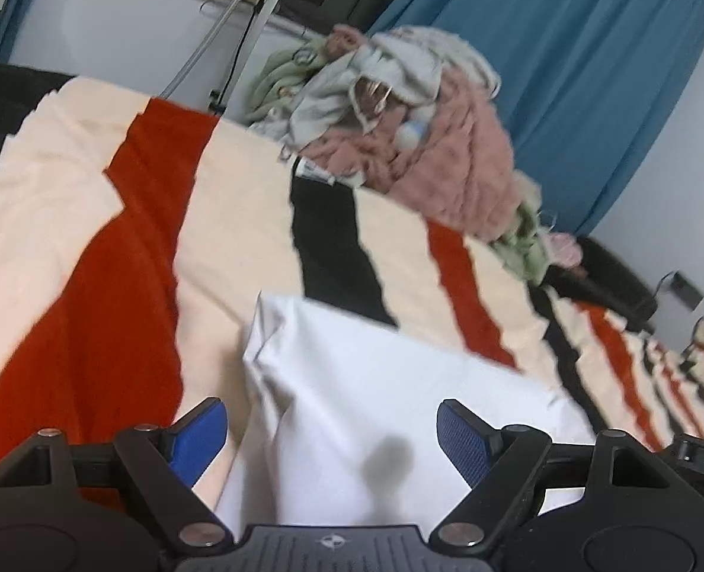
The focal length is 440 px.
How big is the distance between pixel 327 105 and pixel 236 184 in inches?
32.23

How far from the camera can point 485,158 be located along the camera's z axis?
1181mm

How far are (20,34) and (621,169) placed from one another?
2.744 m

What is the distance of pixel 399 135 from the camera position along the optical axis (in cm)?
118.3

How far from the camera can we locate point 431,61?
3.817 ft

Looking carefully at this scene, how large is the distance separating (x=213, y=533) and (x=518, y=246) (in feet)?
4.865

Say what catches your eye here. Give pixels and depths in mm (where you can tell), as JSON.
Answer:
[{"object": "striped blanket", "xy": [33, 272], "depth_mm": 181}, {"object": "white garment", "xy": [389, 408]}]

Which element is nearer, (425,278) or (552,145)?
(425,278)

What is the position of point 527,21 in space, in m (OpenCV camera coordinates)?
(0.718, -1.074, 1.457)

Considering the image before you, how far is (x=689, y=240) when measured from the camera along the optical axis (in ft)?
4.966

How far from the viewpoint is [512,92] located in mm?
1621

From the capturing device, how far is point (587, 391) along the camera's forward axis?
565 millimetres

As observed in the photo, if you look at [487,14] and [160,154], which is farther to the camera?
[487,14]

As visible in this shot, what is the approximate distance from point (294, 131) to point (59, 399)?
3.655ft

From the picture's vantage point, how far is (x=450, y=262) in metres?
0.602

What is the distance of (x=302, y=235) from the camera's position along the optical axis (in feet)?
1.446

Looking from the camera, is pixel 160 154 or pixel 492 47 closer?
pixel 160 154

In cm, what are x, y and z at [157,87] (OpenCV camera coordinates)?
(-70.3, -73.5, 139.6)
